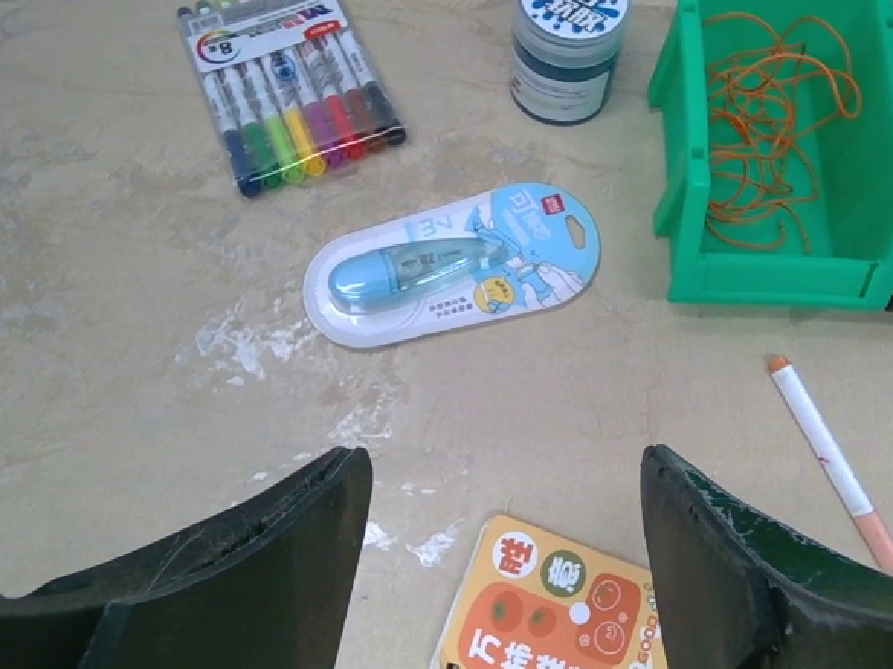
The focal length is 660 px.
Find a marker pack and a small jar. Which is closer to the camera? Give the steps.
Marker pack: pixel (301, 106), depth ≈ 38.7 cm
Small jar: pixel (570, 8), depth ≈ 34.8 cm
Comparison: 34.8 < 38.7
Answer: small jar
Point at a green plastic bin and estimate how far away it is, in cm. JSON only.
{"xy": [863, 220], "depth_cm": 35.9}
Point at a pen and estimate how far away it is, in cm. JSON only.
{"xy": [872, 527], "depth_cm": 34.0}
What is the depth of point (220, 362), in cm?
34.8
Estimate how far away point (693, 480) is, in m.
0.115
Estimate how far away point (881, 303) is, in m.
0.351
